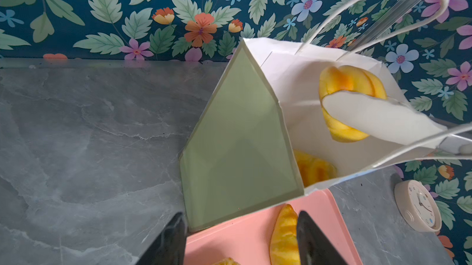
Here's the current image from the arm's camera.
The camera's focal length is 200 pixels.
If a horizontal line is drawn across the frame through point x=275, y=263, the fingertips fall above it.
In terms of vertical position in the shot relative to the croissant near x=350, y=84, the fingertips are further down.
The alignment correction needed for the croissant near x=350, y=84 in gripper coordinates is 9.9 centimeters to the right and 2.8 centimeters up.
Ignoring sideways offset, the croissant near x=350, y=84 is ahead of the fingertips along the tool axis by 10.5 centimeters.
